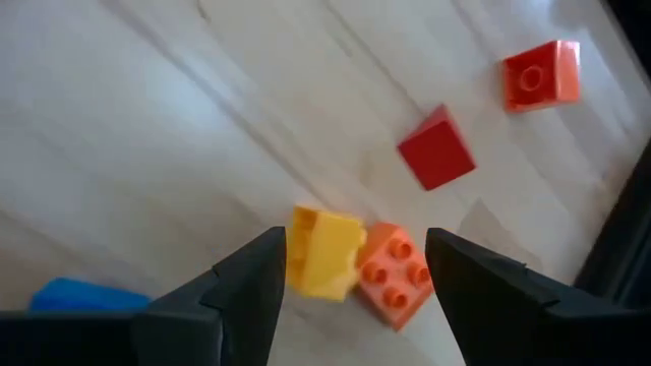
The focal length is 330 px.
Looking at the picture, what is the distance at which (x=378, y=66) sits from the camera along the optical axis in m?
0.165

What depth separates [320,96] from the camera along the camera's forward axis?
154 mm

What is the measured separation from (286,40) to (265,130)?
4.2 centimetres

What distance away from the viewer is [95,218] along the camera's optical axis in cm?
12.1

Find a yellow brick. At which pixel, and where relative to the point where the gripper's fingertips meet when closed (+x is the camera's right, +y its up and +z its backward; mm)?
(322, 251), offset (-14, -6, -13)

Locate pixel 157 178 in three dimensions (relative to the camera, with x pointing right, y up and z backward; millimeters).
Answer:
(-69, 3, -129)

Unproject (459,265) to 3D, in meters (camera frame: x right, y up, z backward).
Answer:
(0.033, -0.021, -0.085)

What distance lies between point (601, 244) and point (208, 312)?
0.282 metres

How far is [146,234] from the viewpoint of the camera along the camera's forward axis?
12.8 cm

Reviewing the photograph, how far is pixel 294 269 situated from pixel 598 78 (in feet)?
0.836

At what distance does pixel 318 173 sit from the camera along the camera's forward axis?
154mm

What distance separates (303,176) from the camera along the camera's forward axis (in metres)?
0.151

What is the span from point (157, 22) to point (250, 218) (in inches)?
3.38

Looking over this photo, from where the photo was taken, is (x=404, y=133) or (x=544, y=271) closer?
(x=404, y=133)

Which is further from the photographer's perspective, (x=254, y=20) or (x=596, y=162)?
(x=596, y=162)

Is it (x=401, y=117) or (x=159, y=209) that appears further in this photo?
(x=401, y=117)

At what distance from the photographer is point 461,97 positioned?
0.608 ft

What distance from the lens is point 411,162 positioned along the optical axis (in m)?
0.171
